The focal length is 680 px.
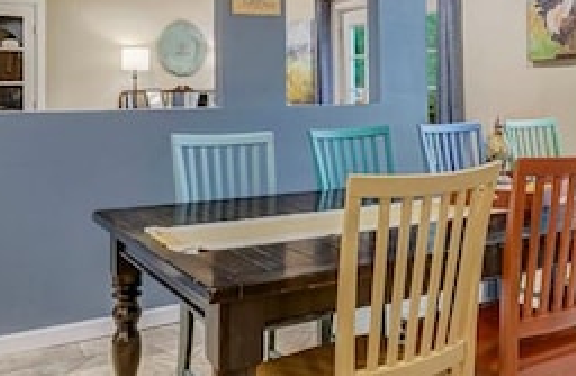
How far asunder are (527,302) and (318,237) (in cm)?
60

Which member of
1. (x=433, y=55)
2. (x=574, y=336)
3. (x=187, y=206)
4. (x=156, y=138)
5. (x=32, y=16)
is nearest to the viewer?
(x=574, y=336)

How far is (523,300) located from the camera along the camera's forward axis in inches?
72.1

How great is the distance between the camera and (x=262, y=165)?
2884mm

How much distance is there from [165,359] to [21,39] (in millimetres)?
4668

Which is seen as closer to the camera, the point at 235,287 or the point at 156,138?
the point at 235,287

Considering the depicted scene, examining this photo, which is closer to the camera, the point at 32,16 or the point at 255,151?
the point at 255,151

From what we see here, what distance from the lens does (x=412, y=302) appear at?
1.54 meters

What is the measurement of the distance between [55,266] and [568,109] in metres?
3.26

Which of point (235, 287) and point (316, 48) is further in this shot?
point (316, 48)

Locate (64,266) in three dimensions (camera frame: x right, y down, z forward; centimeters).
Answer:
(-105, 35, 342)

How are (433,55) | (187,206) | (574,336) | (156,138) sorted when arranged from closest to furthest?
(574,336)
(187,206)
(156,138)
(433,55)

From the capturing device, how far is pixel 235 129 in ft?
12.0

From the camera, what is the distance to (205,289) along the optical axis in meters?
1.53

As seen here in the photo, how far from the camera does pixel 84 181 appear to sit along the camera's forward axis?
340 cm

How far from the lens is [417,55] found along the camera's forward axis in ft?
13.7

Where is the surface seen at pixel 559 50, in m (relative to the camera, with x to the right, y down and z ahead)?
(1.83, -0.93, 4.36)

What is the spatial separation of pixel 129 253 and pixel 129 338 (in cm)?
30

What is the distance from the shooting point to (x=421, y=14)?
4196 millimetres

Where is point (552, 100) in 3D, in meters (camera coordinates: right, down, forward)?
(1.83, -0.61, 4.50)

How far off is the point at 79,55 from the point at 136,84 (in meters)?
0.63

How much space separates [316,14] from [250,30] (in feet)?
11.0

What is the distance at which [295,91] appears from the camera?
23.9 ft
